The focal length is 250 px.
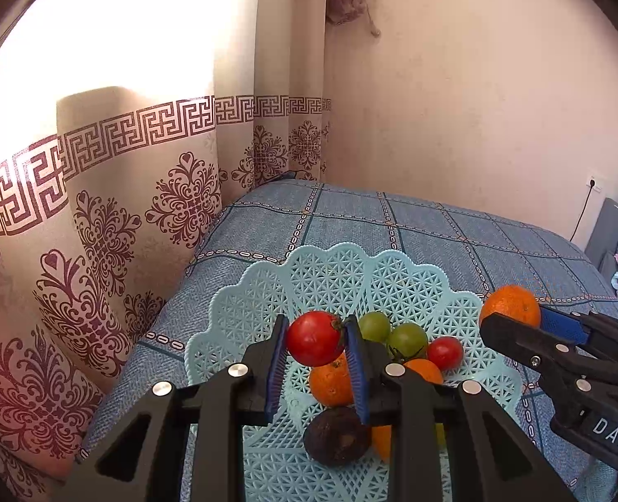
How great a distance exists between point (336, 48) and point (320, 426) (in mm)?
1156

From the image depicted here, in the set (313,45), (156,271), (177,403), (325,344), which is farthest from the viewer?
(313,45)

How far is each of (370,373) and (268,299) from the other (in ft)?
0.414

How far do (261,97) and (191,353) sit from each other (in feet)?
1.675

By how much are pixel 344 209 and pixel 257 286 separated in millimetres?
247

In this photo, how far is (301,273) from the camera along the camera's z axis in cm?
20.8

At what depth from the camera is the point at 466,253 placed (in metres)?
0.319

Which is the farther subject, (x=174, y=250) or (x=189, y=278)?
(x=174, y=250)

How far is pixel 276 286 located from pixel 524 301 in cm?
17.2

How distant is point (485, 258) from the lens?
313mm

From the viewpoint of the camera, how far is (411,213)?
16.36 inches

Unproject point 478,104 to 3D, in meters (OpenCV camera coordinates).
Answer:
(0.718, -0.637, 0.769)

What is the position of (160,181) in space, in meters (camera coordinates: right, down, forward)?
(-0.188, -0.089, 0.275)

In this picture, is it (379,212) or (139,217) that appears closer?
(139,217)

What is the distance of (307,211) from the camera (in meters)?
0.386

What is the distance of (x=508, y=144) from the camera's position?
0.809m

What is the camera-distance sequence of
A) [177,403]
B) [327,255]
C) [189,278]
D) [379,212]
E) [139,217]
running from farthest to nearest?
[379,212]
[139,217]
[189,278]
[327,255]
[177,403]

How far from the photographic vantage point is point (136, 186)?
0.259 m

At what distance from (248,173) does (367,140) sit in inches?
28.77

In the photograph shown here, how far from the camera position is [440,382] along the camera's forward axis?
0.134 m

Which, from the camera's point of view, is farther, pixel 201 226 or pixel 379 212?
pixel 379 212

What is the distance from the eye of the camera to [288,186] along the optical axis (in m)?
0.465

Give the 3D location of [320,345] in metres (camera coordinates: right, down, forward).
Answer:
(0.005, 0.040, 0.102)
